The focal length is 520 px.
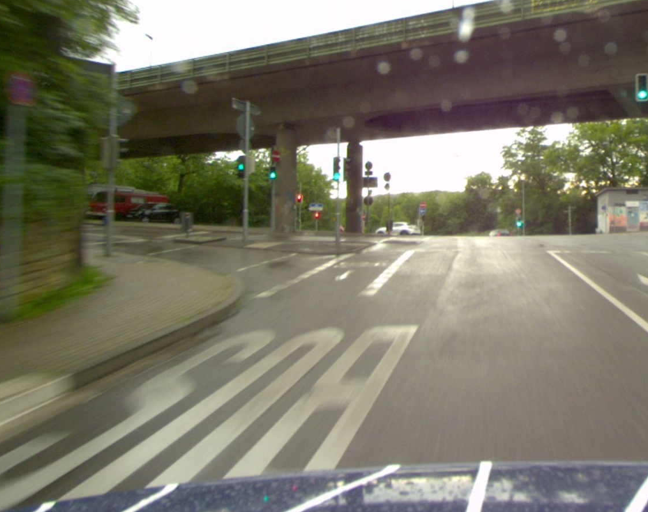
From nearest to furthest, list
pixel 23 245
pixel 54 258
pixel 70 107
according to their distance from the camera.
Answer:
pixel 23 245, pixel 54 258, pixel 70 107

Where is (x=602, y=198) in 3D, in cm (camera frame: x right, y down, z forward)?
(2804, -552, 4752)

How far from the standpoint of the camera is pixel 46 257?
8.79 m

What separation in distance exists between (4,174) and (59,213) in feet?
3.29

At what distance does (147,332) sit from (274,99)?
2226cm

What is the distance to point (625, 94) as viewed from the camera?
16.9 m

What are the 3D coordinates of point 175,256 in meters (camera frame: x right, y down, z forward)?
(-4.09, -0.09, 18.22)

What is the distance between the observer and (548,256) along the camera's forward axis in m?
15.2

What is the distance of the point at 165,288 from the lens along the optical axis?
36.1ft

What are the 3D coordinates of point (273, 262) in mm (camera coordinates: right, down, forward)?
(-1151, 160, 16044)

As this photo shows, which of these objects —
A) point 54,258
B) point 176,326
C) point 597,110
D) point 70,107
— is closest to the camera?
point 176,326

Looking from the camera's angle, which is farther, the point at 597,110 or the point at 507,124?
the point at 507,124

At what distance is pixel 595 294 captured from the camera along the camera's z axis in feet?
27.5

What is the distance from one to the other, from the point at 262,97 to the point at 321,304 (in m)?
21.4

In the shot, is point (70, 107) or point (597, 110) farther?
point (597, 110)

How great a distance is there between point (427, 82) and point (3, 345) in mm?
18555

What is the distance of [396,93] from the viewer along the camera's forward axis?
23008 millimetres

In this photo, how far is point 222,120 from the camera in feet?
99.9

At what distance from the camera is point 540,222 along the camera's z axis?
67823 mm

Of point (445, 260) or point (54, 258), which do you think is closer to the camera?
point (54, 258)

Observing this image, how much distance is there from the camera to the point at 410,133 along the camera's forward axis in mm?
28499

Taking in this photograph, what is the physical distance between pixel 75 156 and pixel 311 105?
17539mm

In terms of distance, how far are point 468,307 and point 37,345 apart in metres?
5.31
